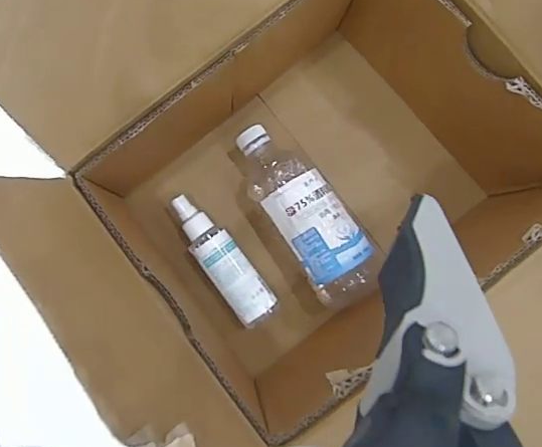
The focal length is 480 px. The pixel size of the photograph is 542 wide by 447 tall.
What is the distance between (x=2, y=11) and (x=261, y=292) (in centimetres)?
31.5

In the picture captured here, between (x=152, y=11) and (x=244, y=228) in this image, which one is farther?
(x=244, y=228)

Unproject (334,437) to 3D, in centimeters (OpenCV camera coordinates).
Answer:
(3.8, 13.3, 32.3)

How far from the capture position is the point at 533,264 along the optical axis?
346mm

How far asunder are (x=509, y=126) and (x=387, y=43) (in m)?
0.128

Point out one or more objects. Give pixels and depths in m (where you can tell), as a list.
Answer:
- clear bottle (311, 223)
- small white spray bottle (226, 263): 0.450 m

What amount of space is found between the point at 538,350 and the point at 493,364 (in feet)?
0.851

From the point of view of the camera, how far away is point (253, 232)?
0.488 m

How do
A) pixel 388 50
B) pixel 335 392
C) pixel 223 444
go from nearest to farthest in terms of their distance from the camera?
1. pixel 223 444
2. pixel 335 392
3. pixel 388 50

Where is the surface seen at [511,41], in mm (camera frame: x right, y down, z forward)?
(167, -128, 357)

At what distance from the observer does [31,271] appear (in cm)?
21.2

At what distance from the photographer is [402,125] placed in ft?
1.670

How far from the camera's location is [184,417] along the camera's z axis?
25.5cm

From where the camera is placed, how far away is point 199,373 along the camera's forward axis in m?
0.311

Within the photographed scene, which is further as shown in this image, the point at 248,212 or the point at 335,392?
the point at 248,212

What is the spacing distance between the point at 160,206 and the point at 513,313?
1.003 feet

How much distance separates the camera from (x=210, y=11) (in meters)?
0.312

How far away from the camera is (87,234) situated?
295mm
